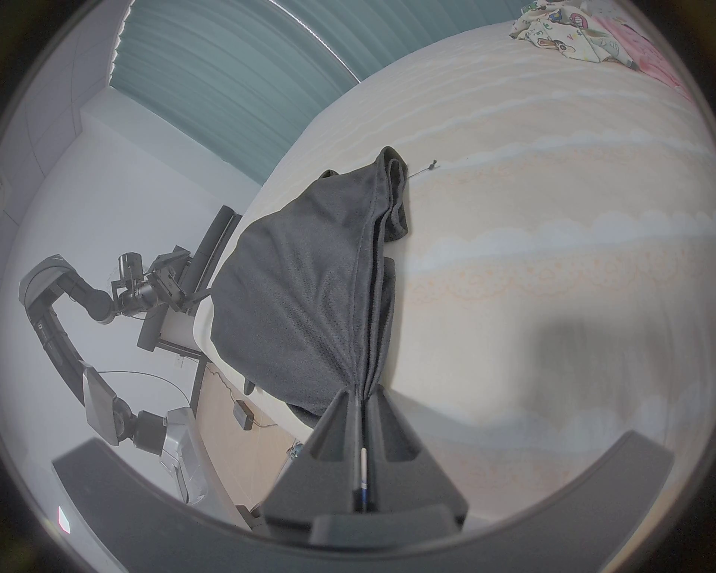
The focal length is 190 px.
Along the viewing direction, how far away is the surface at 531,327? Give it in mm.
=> 57 mm
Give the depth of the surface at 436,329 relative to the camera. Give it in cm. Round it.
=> 8 cm
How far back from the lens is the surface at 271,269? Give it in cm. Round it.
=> 15 cm
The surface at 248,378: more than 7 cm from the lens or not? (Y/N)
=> Y
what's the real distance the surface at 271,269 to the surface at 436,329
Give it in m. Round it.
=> 0.13 m
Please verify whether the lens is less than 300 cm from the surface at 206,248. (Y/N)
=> Y
